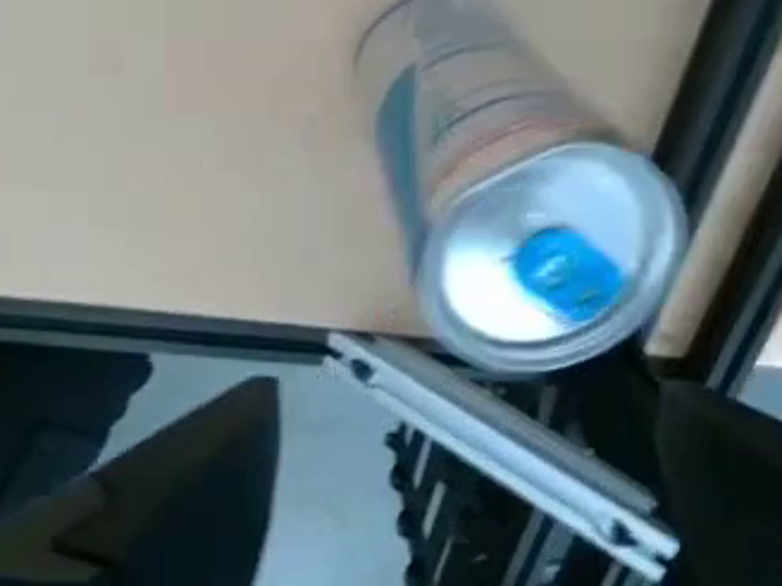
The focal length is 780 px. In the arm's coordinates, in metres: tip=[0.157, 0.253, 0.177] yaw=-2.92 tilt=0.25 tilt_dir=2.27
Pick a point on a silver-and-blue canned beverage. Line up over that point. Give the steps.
Silver-and-blue canned beverage: at (540, 208)
Spot straight below the gripper: (432, 247)
Error right in the picture ≈ 0.020 m
Error up in the picture ≈ 0.007 m
Picture right, in the arm's axes = (cos(yaw), sin(yaw)) = (cos(-2.92), sin(-2.92)) = (-0.976, -0.220)
Picture up, in the arm's axes = (-sin(yaw), cos(yaw)) = (0.220, -0.976)
Move = error right × picture right + error up × picture up = 0.020 × (-0.976, -0.220) + 0.007 × (0.220, -0.976) = (-0.018, -0.011) m
Goal = tip + move = (0.157, 0.253) + (-0.018, -0.011) = (0.139, 0.242) m
Distance to move = √((-0.018)² + (-0.011)²) = 0.021 m
Lined up to begin with (within 0.02 m)? 0.021 ≥ 0.02, so no
